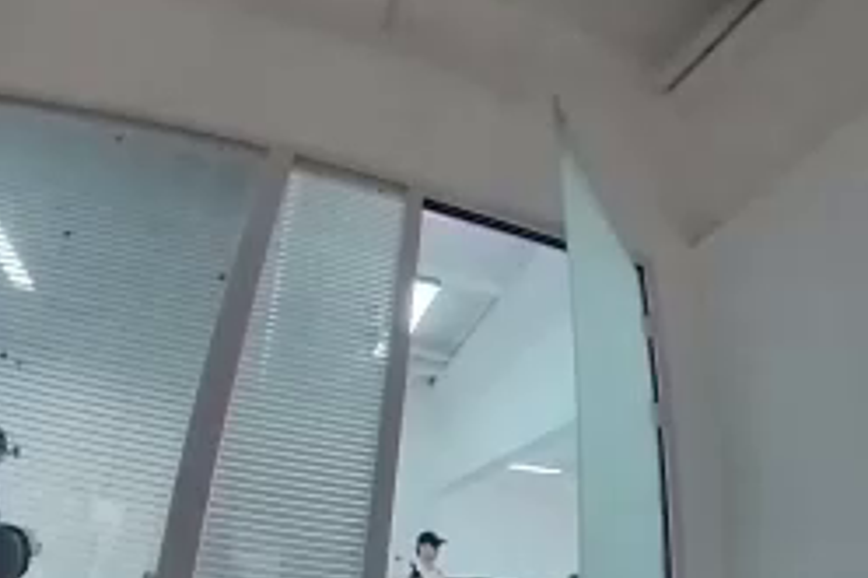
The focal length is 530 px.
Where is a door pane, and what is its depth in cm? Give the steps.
Location: (299, 460)
Edges: (231, 406), (379, 434)
Size in pixels = sqrt((379 - 231)**2 + (434 - 406)**2) = 151 px
Real size ~ 37.6 cm
Depth = focal length * real size / size in pixels = 530 * 37.6 / 151 = 132.0 cm
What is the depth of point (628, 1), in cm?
220.8
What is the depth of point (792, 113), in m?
1.699
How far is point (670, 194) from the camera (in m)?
2.147
